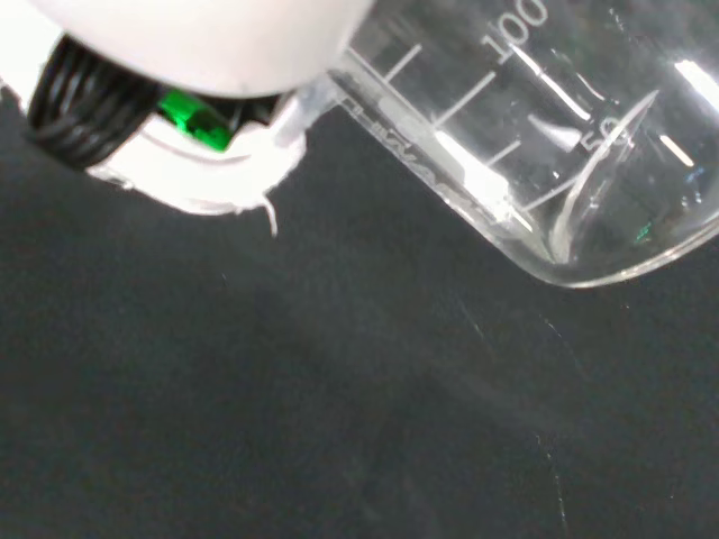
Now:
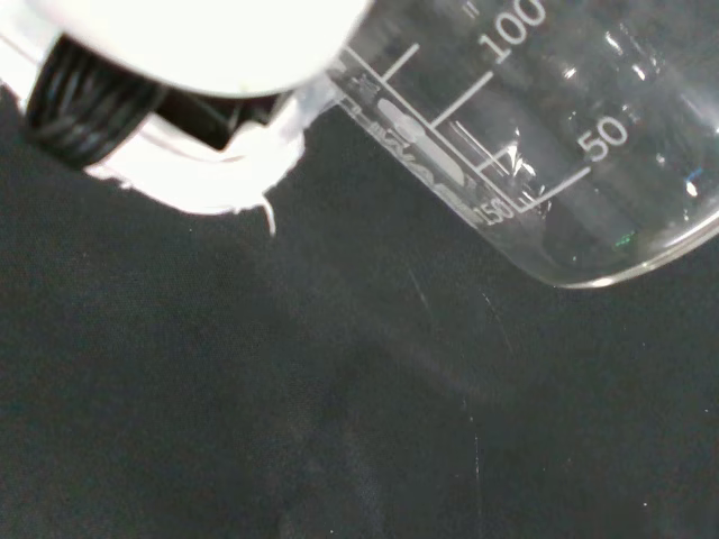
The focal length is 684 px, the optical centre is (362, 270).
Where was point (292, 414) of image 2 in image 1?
[344, 460]
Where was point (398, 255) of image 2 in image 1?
[443, 285]
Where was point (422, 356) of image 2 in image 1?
[483, 390]
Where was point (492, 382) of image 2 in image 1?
[567, 414]
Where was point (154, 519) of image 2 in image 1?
out of view
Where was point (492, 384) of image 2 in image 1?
[568, 416]
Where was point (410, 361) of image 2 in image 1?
[469, 395]
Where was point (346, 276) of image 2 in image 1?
[389, 311]
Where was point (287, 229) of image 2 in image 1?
[322, 268]
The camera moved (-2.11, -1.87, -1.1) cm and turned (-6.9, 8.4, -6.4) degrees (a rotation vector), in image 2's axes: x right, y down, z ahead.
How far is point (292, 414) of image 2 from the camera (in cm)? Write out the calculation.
Same point in image 1: (344, 460)
Lens distortion: small
Corrected for the turn = (344, 460) rotated by (6.9, -8.4, 6.4) degrees = (228, 367)
Parallax in x = 228 - 292 = -64 px
Pixels from centre = 228 - 362 = -134 px
Depth = (focal length · move right - pixels from centre · move ahead) / parallax = (684 · (-2.11) - (-134) · (-1.1)) / (-64) = (-1443.24 - 147.4) / (-64) = -1590.64 / (-64) = 24.9 cm
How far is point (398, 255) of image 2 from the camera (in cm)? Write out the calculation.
Same point in image 1: (443, 285)
Lens distortion: small
Corrected for the turn = (443, 285) rotated by (6.9, -8.4, 6.4) degrees = (345, 206)
Parallax in x = 345 - 398 = -53 px
Pixels from centre = 345 - 362 = -17 px
Depth = (focal length · move right - pixels from centre · move ahead) / parallax = (684 · (-2.11) - (-17) · (-1.1)) / (-53) = (-1443.24 - 18.7) / (-53) = -1461.94 / (-53) = 27.6 cm
